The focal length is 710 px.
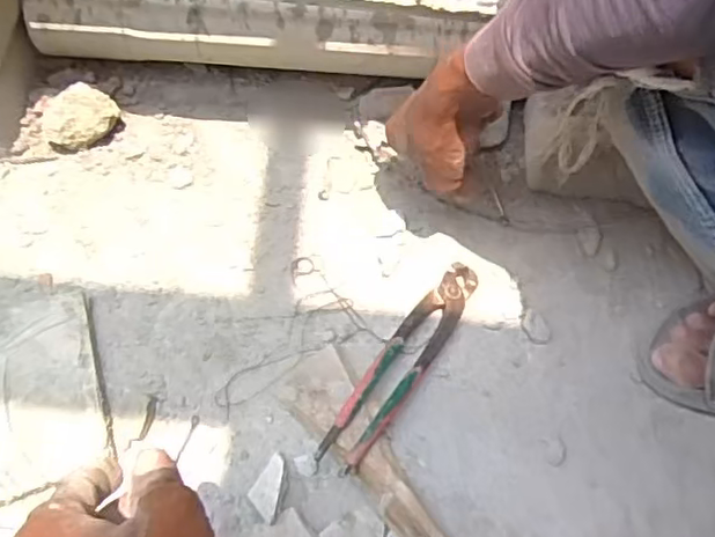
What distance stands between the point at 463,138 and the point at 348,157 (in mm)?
196

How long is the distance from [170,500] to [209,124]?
0.502 metres

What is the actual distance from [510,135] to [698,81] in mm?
298

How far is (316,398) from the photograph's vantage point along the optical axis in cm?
57.1

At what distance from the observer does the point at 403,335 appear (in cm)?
61.0

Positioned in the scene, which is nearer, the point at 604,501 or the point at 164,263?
the point at 604,501

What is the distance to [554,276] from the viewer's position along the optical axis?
0.645 metres

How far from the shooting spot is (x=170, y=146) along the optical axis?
70.1 cm

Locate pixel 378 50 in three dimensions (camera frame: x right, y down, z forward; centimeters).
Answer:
(2.0, -20.7, 67.6)

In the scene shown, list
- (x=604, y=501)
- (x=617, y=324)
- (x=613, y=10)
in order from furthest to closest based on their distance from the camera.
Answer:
1. (x=617, y=324)
2. (x=604, y=501)
3. (x=613, y=10)

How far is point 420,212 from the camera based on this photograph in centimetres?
67.8

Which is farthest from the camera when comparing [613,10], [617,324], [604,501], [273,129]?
[273,129]

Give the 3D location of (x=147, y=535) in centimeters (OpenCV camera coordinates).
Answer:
(-7.8, 9.9, 26.4)

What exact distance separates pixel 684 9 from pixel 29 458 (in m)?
0.542

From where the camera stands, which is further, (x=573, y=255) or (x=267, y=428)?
(x=573, y=255)

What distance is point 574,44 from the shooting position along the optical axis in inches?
15.44

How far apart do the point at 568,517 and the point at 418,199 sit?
31.0cm

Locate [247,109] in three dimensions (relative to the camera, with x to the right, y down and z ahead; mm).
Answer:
(-113, -163, 729)

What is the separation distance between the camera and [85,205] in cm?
67.0

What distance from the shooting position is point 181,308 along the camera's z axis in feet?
2.069

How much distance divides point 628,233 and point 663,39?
13.25 inches

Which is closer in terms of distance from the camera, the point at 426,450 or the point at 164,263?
the point at 426,450

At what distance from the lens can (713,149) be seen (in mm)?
455
